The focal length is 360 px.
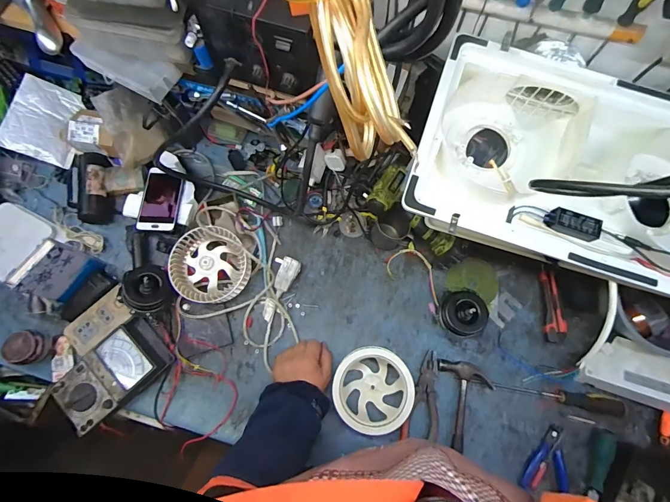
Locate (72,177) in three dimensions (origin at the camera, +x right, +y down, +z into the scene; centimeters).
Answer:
(-59.1, -16.5, 80.7)

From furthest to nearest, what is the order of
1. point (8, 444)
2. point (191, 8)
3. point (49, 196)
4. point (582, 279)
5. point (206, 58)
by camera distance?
point (8, 444) > point (49, 196) > point (582, 279) > point (206, 58) > point (191, 8)

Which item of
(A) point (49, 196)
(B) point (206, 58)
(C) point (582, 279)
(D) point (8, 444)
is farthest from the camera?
(D) point (8, 444)

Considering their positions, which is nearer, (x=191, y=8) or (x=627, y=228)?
(x=191, y=8)

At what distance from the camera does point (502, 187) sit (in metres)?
0.605

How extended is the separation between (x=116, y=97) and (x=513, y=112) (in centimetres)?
79.2

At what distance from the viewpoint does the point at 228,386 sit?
2.291ft

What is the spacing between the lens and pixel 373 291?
2.472 ft

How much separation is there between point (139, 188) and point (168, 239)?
0.462 ft

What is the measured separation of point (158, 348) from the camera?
714 millimetres

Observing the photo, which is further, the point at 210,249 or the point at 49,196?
the point at 49,196

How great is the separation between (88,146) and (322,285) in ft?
2.008

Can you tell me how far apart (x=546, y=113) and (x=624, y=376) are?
0.500 meters

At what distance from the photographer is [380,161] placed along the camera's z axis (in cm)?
74.4

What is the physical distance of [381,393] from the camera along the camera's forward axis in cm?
67.5

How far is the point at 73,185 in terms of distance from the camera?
31.72 inches

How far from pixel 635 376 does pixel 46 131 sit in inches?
52.23

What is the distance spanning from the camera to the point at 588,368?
26.48 inches

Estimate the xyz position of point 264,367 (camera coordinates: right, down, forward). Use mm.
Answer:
(-139, 231, 711)

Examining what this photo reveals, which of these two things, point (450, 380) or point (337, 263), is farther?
point (337, 263)

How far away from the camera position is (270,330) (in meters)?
0.723

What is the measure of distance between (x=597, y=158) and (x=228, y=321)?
2.371ft

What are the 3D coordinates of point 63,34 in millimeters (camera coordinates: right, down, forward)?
(-455, -364, 603)
